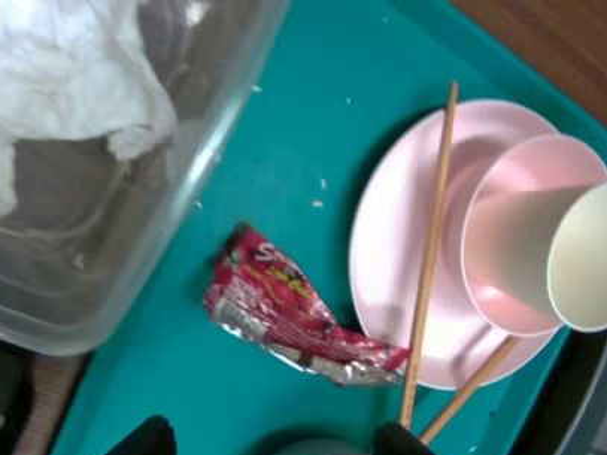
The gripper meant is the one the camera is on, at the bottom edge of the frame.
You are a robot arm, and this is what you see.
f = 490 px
the plate at 494,124 offset from fingertips: Right by 136 millimetres, then up by 21 millimetres, then forward by 237 millimetres.
distance from camera to the chopstick at 425,288: 289 millimetres.
TCP to the white cup at 561,246 along tool axis: 155 millimetres.
the white cup at 561,246 lateral position vs fingertips: Right by 146 millimetres.
the chopstick at 425,288 lateral offset from the gripper axis: Right by 90 millimetres.
